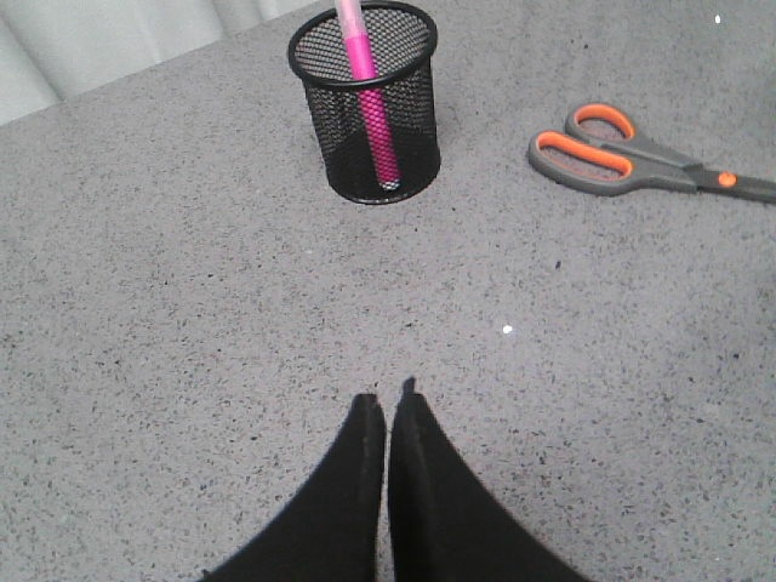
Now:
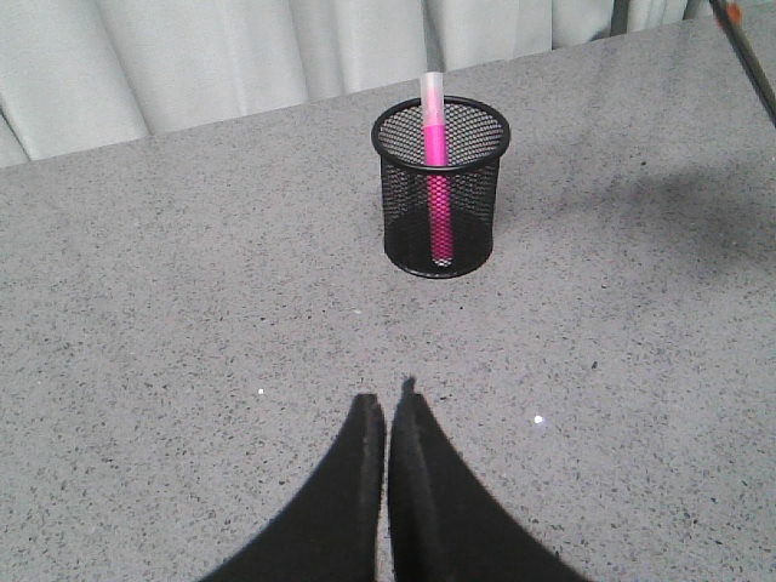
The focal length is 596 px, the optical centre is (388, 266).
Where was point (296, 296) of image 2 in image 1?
[242, 246]
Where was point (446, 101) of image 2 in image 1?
[364, 7]
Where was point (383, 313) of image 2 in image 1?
[336, 249]
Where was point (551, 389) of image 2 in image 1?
[517, 297]
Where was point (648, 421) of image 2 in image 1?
[617, 312]
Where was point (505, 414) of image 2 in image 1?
[473, 330]
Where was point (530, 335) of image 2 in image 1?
[489, 245]
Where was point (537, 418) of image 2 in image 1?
[506, 328]
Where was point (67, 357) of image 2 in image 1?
[8, 349]
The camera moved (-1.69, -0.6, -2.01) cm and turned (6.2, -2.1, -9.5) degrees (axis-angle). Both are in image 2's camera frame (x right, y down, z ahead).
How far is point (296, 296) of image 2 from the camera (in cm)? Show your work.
In image 1: (242, 246)
Lens distortion: small
With the camera's turn undone = (242, 246) rotated by (-6.2, 2.1, 9.5) degrees = (265, 288)
Shift in x = 265 - 296 = -31 px
Pixels from centre = 265 - 388 = -123 px
Depth = (focal length × move right - pixels from centre × move ahead) / shift = (596 × (-1.69) - (-123) × (-2.01)) / (-31) = (-1007.24 - 247.23) / (-31) = -1254.47 / (-31) = 40.5 cm
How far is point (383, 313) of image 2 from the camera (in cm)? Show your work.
In image 1: (336, 249)
Lens distortion: small
With the camera's turn undone = (336, 249) rotated by (-6.2, 2.1, 9.5) degrees = (356, 307)
Shift in x = 356 - 383 = -27 px
Pixels from centre = 356 - 388 = -32 px
Depth = (focal length × move right - pixels from centre × move ahead) / shift = (596 × (-1.69) - (-32) × (-2.01)) / (-27) = (-1007.24 - 64.32) / (-27) = -1071.56 / (-27) = 39.7 cm
